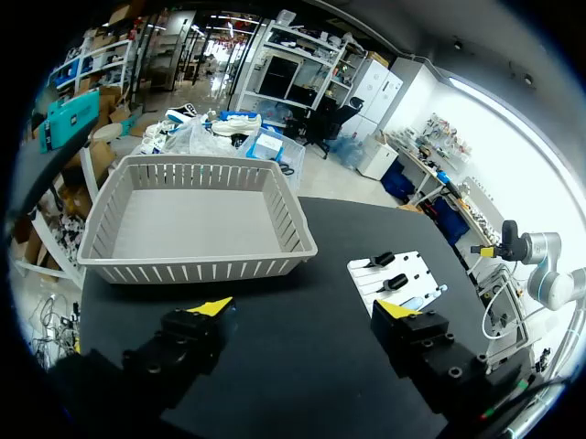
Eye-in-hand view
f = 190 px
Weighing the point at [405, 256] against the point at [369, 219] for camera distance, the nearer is the point at [405, 256].
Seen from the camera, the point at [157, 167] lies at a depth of 0.28 meters.
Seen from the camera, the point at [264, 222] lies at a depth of 0.38 meters.
